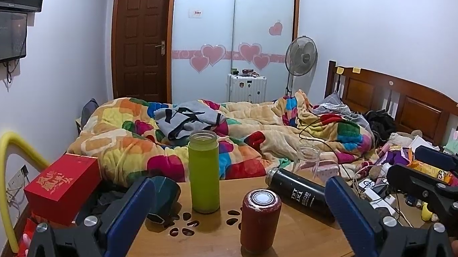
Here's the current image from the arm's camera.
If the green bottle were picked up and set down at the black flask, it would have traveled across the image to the right.
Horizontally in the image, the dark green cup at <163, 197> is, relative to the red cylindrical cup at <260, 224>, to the left.
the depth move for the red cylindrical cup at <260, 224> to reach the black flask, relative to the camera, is farther
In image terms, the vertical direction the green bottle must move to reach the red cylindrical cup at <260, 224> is down.
